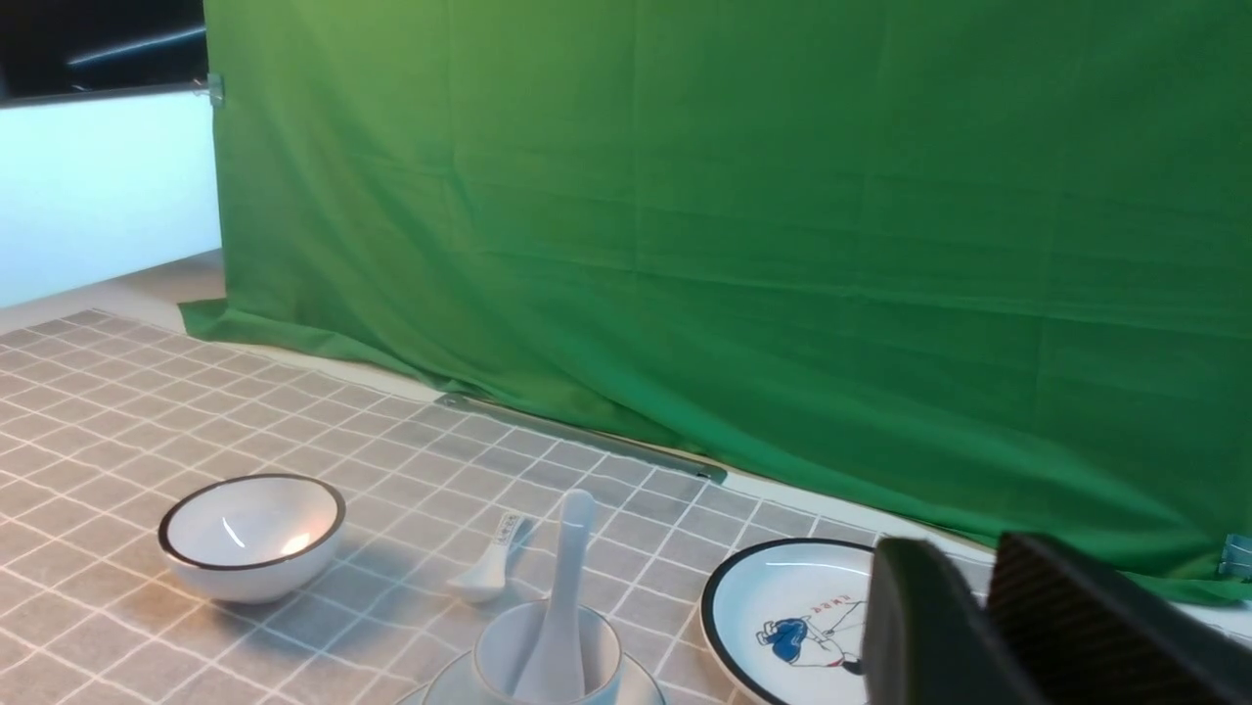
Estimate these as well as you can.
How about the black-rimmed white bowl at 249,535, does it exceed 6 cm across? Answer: yes
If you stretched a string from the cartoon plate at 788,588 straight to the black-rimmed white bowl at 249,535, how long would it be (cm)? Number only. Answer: 37.3
